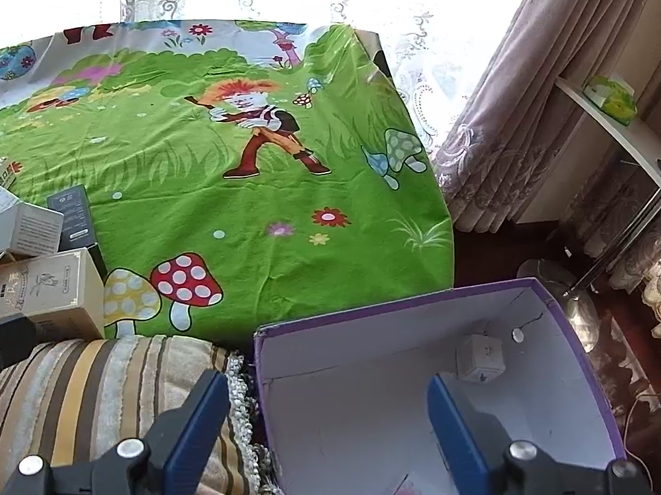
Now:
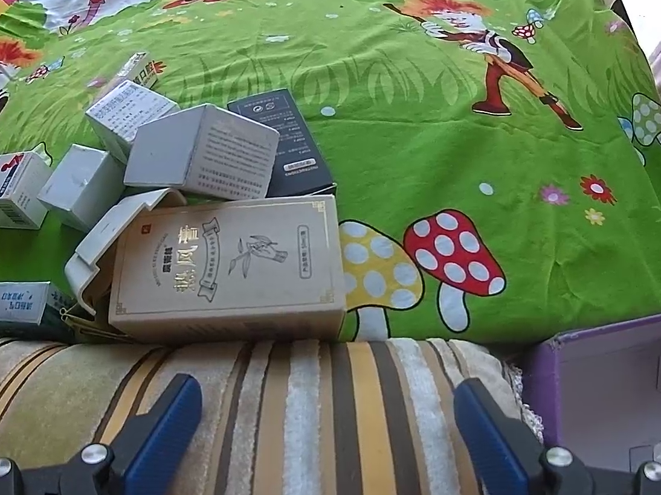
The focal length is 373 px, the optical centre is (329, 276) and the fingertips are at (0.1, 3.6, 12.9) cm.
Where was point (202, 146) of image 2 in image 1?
[18, 226]
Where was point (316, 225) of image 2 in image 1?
[74, 265]
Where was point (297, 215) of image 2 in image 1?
[65, 261]
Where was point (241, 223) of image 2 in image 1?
[38, 268]
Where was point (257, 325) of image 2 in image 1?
[48, 327]
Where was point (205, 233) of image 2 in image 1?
[21, 275]
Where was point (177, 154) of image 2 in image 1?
[7, 233]
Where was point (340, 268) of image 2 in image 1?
[93, 291]
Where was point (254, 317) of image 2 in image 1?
[41, 316]
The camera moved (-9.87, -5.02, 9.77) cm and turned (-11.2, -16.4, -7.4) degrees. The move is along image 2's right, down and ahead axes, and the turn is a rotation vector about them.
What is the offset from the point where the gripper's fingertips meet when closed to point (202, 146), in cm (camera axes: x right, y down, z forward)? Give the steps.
Match in image 1: (18, 226)
Lens distortion: too large to triangulate
Estimated depth: about 13.5 cm
Right of the camera: about -5.0 cm
Down from the camera: about -5.2 cm
From the fingertips = (right, down, depth) - fingertips = (-5.0, -5.2, 13.5) - (0.1, 3.6, 12.9) = (-5.1, -8.8, 0.6) cm
Between the fingers? no
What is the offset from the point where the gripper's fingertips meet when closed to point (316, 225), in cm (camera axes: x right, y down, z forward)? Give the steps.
Match in image 1: (74, 265)
Lens distortion: too large to triangulate
Estimated depth: about 14.8 cm
Right of the camera = (x - centre x) * depth / focal length = (316 - 329) * 14.8 / 373 = -0.5 cm
Down from the camera = (y - centre y) * depth / focal length = (225 - 276) * 14.8 / 373 = -2.0 cm
From the fingertips = (right, down, depth) - fingertips = (-0.5, -2.0, 14.8) - (0.1, 3.6, 12.9) = (-0.6, -5.6, 1.9) cm
Between the fingers? no
